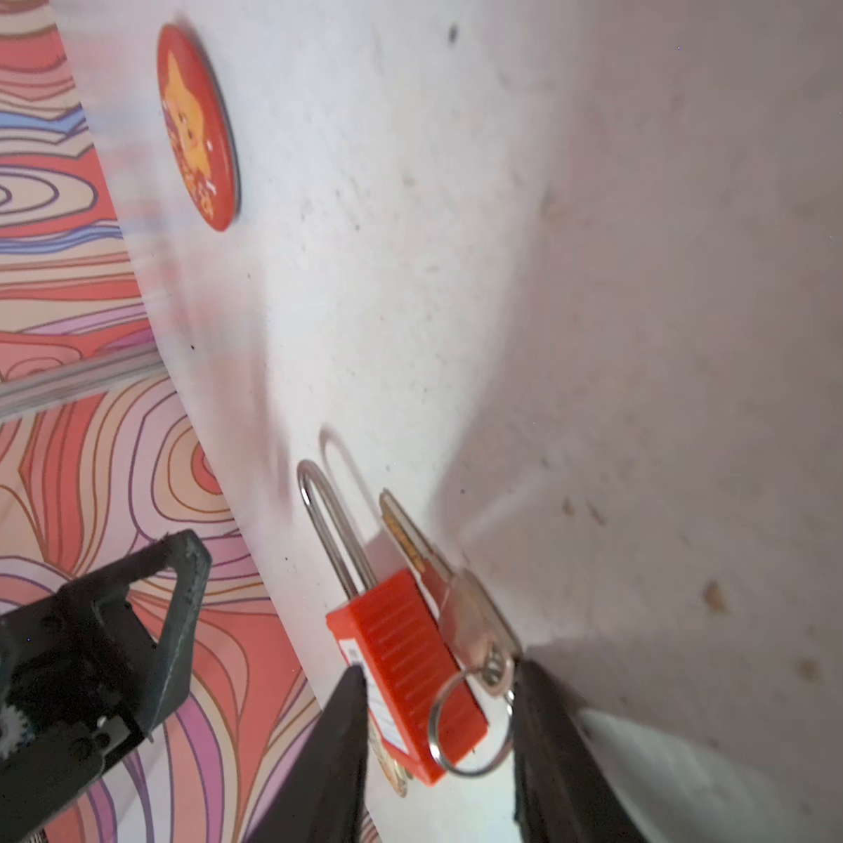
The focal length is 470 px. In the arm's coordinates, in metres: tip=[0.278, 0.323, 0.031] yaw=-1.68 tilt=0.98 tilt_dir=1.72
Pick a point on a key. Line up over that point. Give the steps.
Key: pixel (447, 580)
Where the gripper would land: (483, 646)
Error right in the picture ≈ -0.014 m
Error up in the picture ≈ 0.003 m
Picture right, in the arm's axes = (cos(yaw), sin(yaw)) = (cos(-1.68), sin(-1.68)) = (-0.109, -0.994)
Picture up, in the arm's axes = (-sin(yaw), cos(yaw)) = (0.994, -0.109)
Move = error right · picture right + error up · picture up = -0.014 · (-0.109, -0.994) + 0.003 · (0.994, -0.109) = (0.005, 0.014) m
Goal = tip + move = (0.278, 0.323) + (0.005, 0.014) = (0.283, 0.337) m
Distance to move = √(0.005² + 0.014²) = 0.015 m
Lined up already (within 0.02 m)? 0.015 < 0.02, so yes
